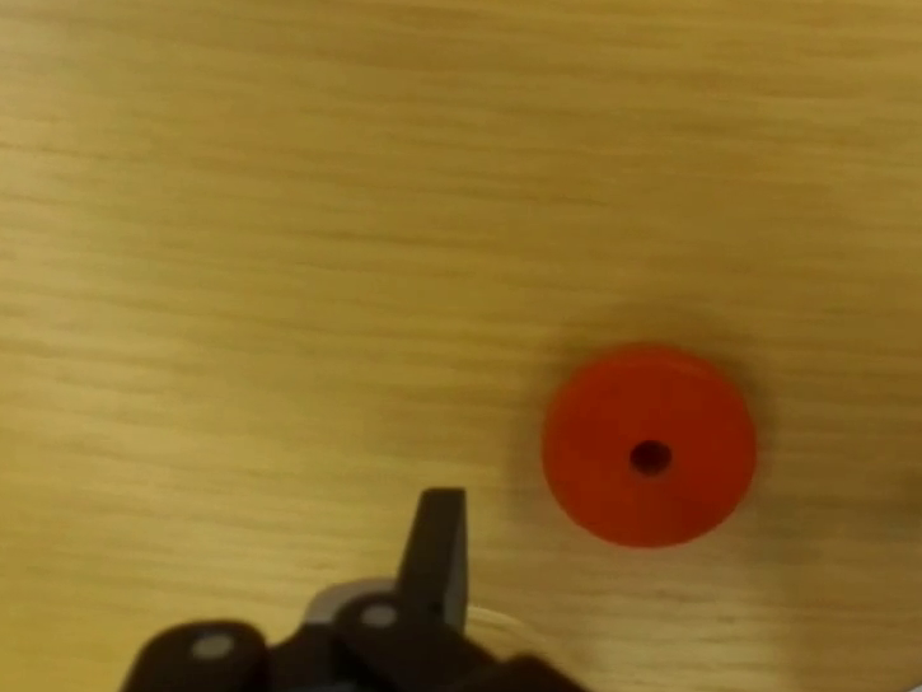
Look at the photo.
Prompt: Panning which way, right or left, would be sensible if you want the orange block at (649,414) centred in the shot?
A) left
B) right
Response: B) right

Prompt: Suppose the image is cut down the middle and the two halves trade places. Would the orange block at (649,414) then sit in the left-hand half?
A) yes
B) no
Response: A) yes

